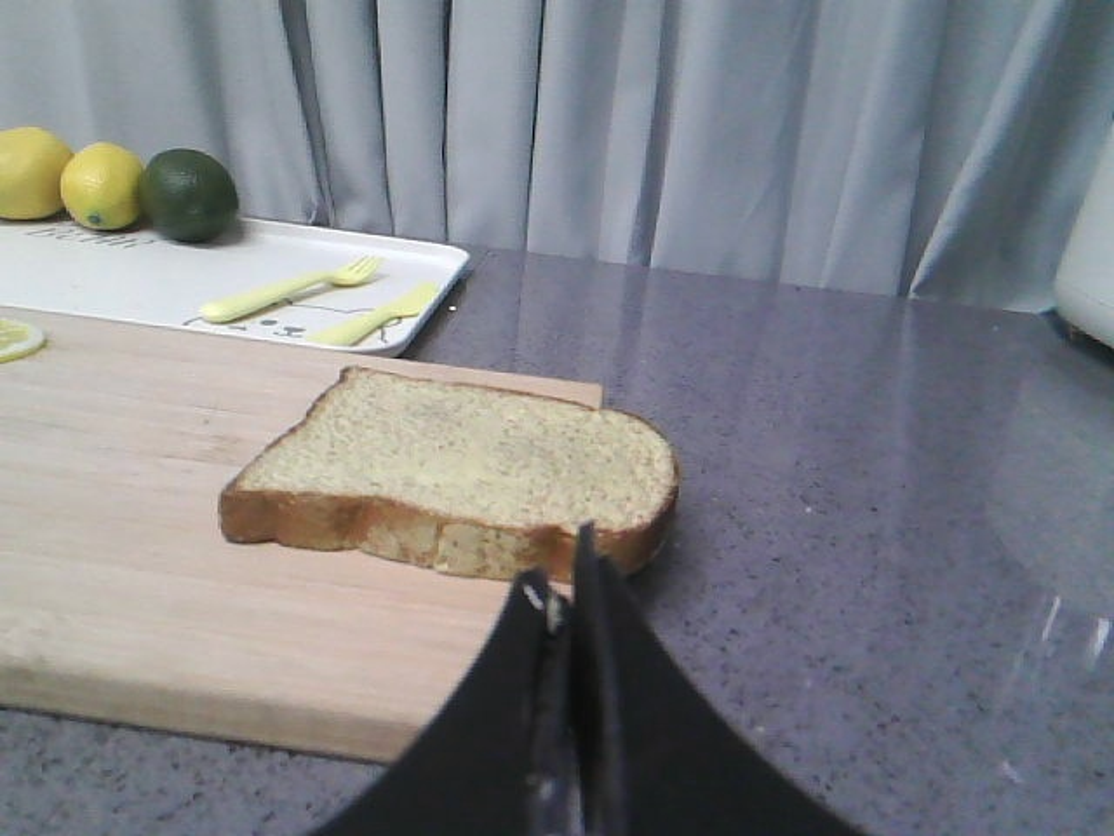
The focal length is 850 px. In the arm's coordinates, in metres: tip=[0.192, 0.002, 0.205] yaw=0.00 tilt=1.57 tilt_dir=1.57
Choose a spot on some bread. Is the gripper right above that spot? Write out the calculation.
Bread: at (449, 478)
Where the gripper would land: below the picture
Offset right in the picture ≈ -0.035 m
Offset up in the picture ≈ 0.163 m
Picture right, in the arm's axes = (cos(yaw), sin(yaw)) = (cos(0.00), sin(0.00)) = (1.000, 0.000)
Picture up, in the arm's axes = (-sin(yaw), cos(yaw)) = (0.000, 1.000)
Move = offset right × picture right + offset up × picture up = -0.035 × (1.000, 0.000) + 0.163 × (0.000, 1.000) = (-0.035, 0.163) m
New position = tip + move = (0.192, 0.002) + (-0.035, 0.163) = (0.157, 0.165) m
Length of the move = √((-0.035)² + 0.163²) = 0.167 m
Lined up (within 0.02 m)? 0.167 ≥ 0.02, so no
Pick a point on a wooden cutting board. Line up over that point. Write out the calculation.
Wooden cutting board: at (141, 619)
Where the gripper would land: below the picture
Offset right in the picture ≈ -0.111 m
Offset up in the picture ≈ 0.100 m
Picture right, in the arm's axes = (cos(yaw), sin(yaw)) = (cos(0.00), sin(0.00)) = (1.000, 0.000)
Picture up, in the arm's axes = (-sin(yaw), cos(yaw)) = (0.000, 1.000)
Move = offset right × picture right + offset up × picture up = -0.111 × (1.000, 0.000) + 0.100 × (0.000, 1.000) = (-0.111, 0.100) m
New position = tip + move = (0.192, 0.002) + (-0.111, 0.100) = (0.081, 0.102) m
Length of the move = √((-0.111)² + 0.100²) = 0.149 m
Lined up before moving (within 0.02 m)? 0.149 ≥ 0.02, so no
